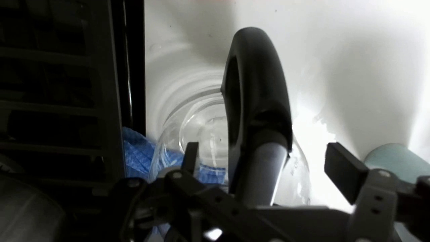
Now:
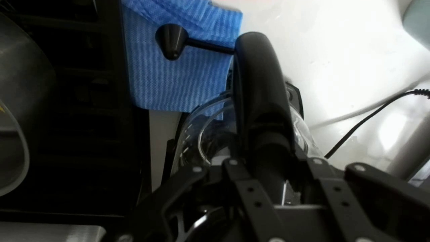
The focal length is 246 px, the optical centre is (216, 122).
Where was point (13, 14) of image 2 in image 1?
[33, 180]
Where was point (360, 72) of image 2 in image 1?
[332, 196]
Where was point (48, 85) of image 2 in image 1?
[59, 232]
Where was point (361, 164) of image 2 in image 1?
on the gripper
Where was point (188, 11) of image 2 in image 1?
hidden
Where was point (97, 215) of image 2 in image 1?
out of view
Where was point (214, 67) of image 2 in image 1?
hidden
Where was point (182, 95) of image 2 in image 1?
hidden
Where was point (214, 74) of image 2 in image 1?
hidden
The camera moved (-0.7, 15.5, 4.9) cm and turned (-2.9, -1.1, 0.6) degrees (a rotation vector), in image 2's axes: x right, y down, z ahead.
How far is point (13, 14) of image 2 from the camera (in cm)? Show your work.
Same point in image 1: (33, 180)
Lens distortion: small
Without the rotation = (33, 180) rotated by (2.9, 1.1, -0.6) degrees = (43, 168)
Shift in y = 168 - 14 = 154 px
Pixels from centre = 168 - 122 = 46 px
Depth = (focal length · move down - pixels from centre · move ahead) / shift = (246 · 15.5 - 46 · 4.9) / 154 = (3813 - 225.4) / 154 = 3587.6 / 154 = 23.3 cm
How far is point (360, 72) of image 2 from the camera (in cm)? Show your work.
Same point in image 1: (332, 196)
Lens distortion: small
Without the rotation = (332, 196) rotated by (2.9, 1.1, -0.6) degrees = (337, 182)
Shift in y = 182 - 72 = 110 px
Pixels from centre = 182 - 122 = 60 px
Depth = (focal length · move down - pixels from centre · move ahead) / shift = (246 · 15.5 - 60 · 4.9) / 110 = (3813 - 294) / 110 = 3519 / 110 = 32.0 cm
